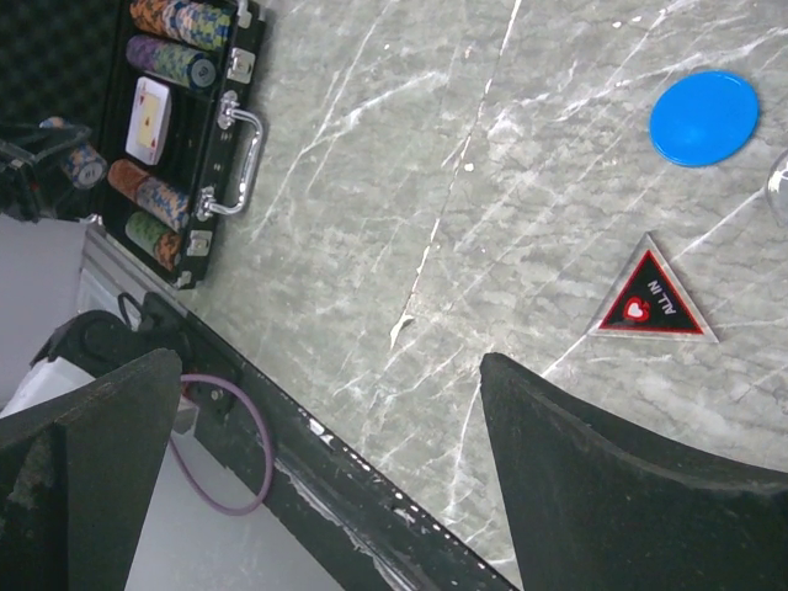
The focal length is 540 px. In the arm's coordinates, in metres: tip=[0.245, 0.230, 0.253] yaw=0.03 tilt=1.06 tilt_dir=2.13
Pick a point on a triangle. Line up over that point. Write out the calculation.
Triangle: at (648, 310)
Where the gripper would land: (603, 318)
Gap right in the image ≈ 0.025 m
Gap up in the image ≈ 0.005 m
Image right, in the arm's axes = (cos(yaw), sin(yaw)) = (cos(0.03), sin(0.03)) = (1.000, 0.030)
Image up, in the arm's axes = (-sin(yaw), cos(yaw)) = (-0.030, 1.000)
Move = gap right × image right + gap up × image up = 0.025 × (1.000, 0.030) + 0.005 × (-0.030, 1.000) = (0.025, 0.006) m
Goal = tip + move = (0.245, 0.230) + (0.025, 0.006) = (0.270, 0.236) m
Length of the move = √(0.025² + 0.006²) = 0.026 m
Lined up before moving (within 0.02 m)? 0.026 ≥ 0.02, so no
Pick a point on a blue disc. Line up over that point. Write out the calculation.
Blue disc: at (706, 110)
Where the gripper would land: (603, 318)
Gap right in the image ≈ 0.053 m
Gap up in the image ≈ 0.114 m
Image right, in the arm's axes = (cos(yaw), sin(yaw)) = (cos(0.03), sin(0.03)) = (1.000, 0.030)
Image up, in the arm's axes = (-sin(yaw), cos(yaw)) = (-0.030, 1.000)
Move = gap right × image right + gap up × image up = 0.053 × (1.000, 0.030) + 0.114 × (-0.030, 1.000) = (0.050, 0.116) m
Goal = tip + move = (0.245, 0.230) + (0.050, 0.116) = (0.295, 0.346) m
Length of the move = √(0.050² + 0.116²) = 0.126 m
Lined up before moving (within 0.02 m)? 0.126 ≥ 0.02, so no
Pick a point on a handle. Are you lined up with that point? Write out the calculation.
Handle: at (232, 113)
Where the gripper would land: (603, 318)
Gap right in the image ≈ -0.326 m
Gap up in the image ≈ 0.186 m
Image right, in the arm's axes = (cos(yaw), sin(yaw)) = (cos(0.03), sin(0.03)) = (1.000, 0.030)
Image up, in the arm's axes = (-sin(yaw), cos(yaw)) = (-0.030, 1.000)
Move = gap right × image right + gap up × image up = -0.326 × (1.000, 0.030) + 0.186 × (-0.030, 1.000) = (-0.332, 0.176) m
Goal = tip + move = (0.245, 0.230) + (-0.332, 0.176) = (-0.087, 0.406) m
Length of the move = √((-0.332)² + 0.176²) = 0.376 m
Lined up (within 0.02 m)? 0.376 ≥ 0.02, so no
